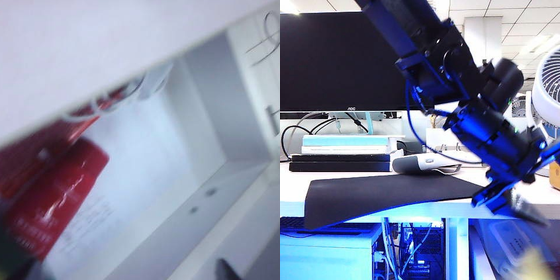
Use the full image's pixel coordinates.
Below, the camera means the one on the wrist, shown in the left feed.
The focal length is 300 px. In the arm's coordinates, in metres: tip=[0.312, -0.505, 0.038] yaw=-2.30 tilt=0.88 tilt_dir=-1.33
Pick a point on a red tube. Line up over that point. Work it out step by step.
Red tube: pixel (54, 198)
Where the gripper would land: (23, 225)
Offset right in the picture ≈ 0.018 m
Offset up in the picture ≈ 0.019 m
Picture right, in the arm's axes = (cos(yaw), sin(yaw)) = (cos(-2.30), sin(-2.30)) = (-0.666, -0.746)
Picture up, in the arm's axes = (-sin(yaw), cos(yaw)) = (0.746, -0.666)
Move = offset right × picture right + offset up × picture up = 0.018 × (-0.666, -0.746) + 0.019 × (0.746, -0.666) = (0.002, -0.026) m
New position = tip + move = (0.312, -0.505) + (0.002, -0.026) = (0.314, -0.531) m
Distance to move = √(0.002² + (-0.026)²) = 0.026 m
Lined up before the move (within 0.02 m)? 0.026 ≥ 0.02, so no
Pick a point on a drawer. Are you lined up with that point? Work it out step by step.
Drawer: pixel (217, 201)
Where the gripper would land: (23, 225)
Offset right in the picture ≈ 0.186 m
Offset up in the picture ≈ 0.020 m
Picture right, in the arm's axes = (cos(yaw), sin(yaw)) = (cos(-2.30), sin(-2.30)) = (-0.666, -0.746)
Picture up, in the arm's axes = (-sin(yaw), cos(yaw)) = (0.746, -0.666)
Move = offset right × picture right + offset up × picture up = 0.186 × (-0.666, -0.746) + 0.020 × (0.746, -0.666) = (-0.109, -0.152) m
New position = tip + move = (0.312, -0.505) + (-0.109, -0.152) = (0.203, -0.657) m
Distance to move = √((-0.109)² + (-0.152)²) = 0.187 m
Lined up (within 0.02 m)? 0.187 ≥ 0.02, so no
